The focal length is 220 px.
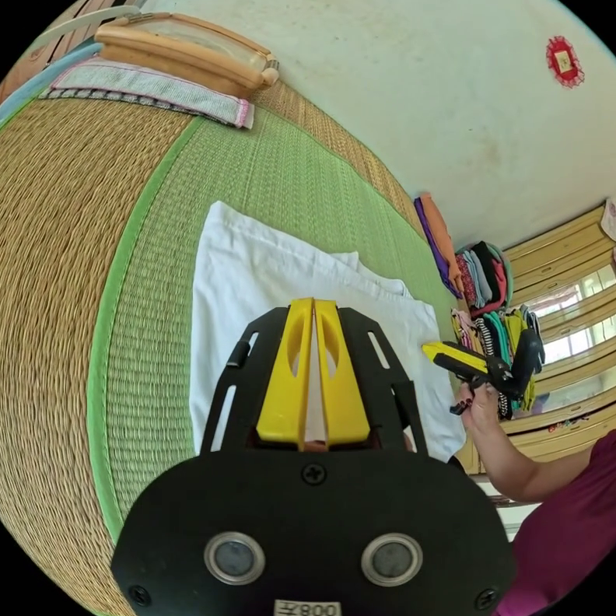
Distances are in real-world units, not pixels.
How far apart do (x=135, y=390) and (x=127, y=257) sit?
0.12m

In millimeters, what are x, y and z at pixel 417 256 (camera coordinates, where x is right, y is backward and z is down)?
(431, -785, -204)

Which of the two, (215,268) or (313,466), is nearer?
(313,466)

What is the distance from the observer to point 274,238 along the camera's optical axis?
11.12 inches

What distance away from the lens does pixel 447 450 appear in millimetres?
434

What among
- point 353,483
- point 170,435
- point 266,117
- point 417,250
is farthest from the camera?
point 417,250

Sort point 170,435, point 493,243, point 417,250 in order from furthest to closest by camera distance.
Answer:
1. point 493,243
2. point 417,250
3. point 170,435

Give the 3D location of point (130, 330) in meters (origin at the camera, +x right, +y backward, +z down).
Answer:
(-0.154, -0.152, 0.019)

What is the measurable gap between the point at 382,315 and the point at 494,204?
62.89 inches

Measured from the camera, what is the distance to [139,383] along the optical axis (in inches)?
5.66

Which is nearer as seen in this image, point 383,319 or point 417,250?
point 383,319

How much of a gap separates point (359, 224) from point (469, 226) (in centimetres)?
153.0

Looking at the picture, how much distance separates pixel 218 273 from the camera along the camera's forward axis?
8.72 inches

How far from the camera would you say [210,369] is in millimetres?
188

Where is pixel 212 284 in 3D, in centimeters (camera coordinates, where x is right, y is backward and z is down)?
(-9.9, -21.5, -2.5)

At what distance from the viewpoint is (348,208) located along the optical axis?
49.7 centimetres

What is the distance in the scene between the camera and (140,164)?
18.8 centimetres

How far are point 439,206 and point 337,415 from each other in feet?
5.32

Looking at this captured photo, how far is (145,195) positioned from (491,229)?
86.79 inches

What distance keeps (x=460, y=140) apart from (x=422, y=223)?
522 millimetres

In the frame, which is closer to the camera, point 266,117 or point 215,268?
point 215,268

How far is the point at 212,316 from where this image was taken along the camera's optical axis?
0.21 metres

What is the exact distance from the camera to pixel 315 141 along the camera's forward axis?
0.51 meters
